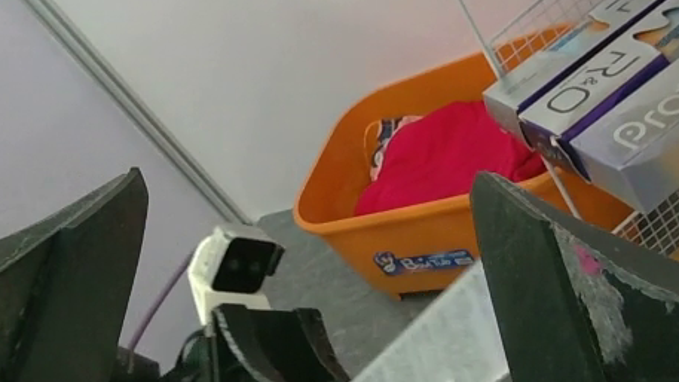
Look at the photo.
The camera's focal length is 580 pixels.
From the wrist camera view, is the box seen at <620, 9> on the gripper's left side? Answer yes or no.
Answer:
No.
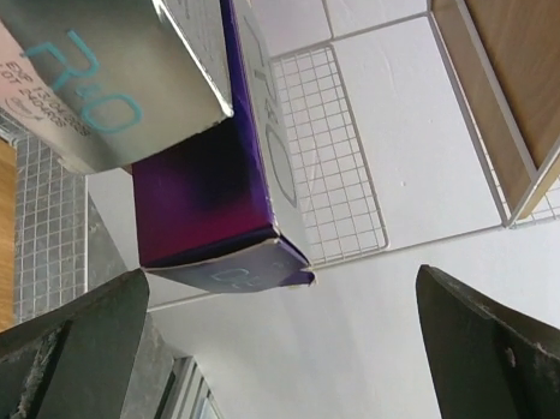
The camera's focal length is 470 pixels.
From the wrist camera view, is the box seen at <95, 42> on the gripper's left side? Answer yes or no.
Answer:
Yes.
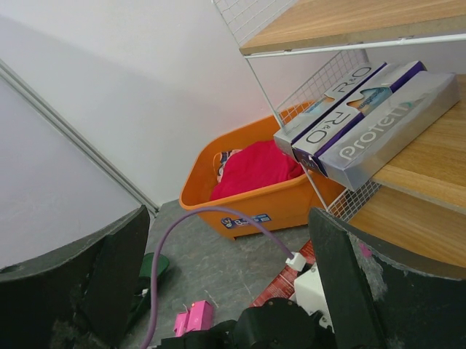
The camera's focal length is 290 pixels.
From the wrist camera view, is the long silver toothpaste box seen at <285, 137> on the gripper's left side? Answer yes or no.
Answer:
No.
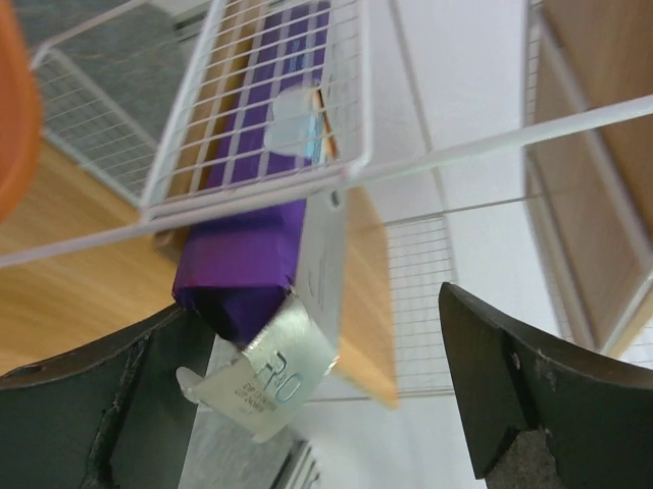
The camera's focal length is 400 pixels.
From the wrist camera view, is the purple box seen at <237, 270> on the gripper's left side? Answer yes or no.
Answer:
Yes.
